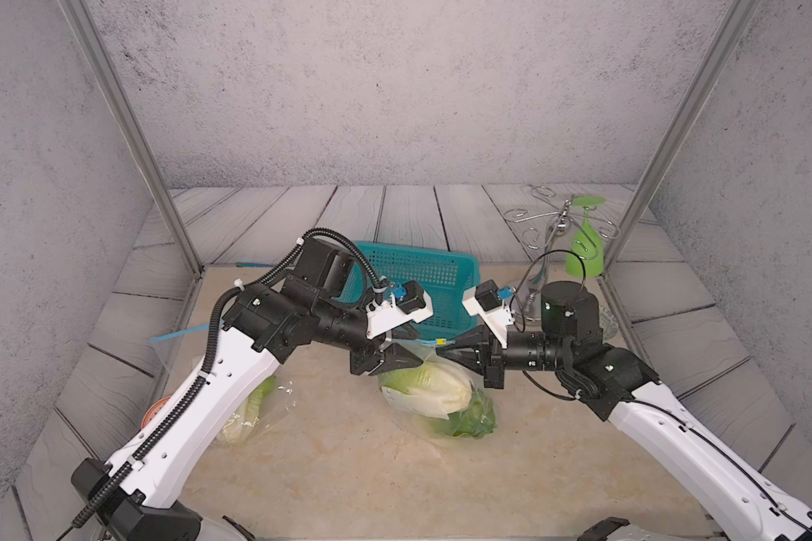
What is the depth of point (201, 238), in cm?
120.3
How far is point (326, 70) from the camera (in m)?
0.879
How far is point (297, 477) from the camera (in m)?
0.865
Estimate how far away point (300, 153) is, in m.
1.019
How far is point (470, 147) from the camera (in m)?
1.007
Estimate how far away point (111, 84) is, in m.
0.865
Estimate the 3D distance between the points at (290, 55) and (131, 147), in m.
0.410
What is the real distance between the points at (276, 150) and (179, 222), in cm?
34.6
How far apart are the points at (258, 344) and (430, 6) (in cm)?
70.9
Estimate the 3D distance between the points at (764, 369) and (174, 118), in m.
1.251
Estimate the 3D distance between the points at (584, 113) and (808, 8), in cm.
35.1
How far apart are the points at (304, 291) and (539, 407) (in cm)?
66.9
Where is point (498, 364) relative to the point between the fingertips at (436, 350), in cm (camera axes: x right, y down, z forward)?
7.4, 0.9, -7.9
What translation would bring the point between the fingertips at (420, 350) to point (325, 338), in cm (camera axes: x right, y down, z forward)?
-13.0, -2.6, -8.2
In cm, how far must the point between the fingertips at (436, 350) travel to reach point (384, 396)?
19.9
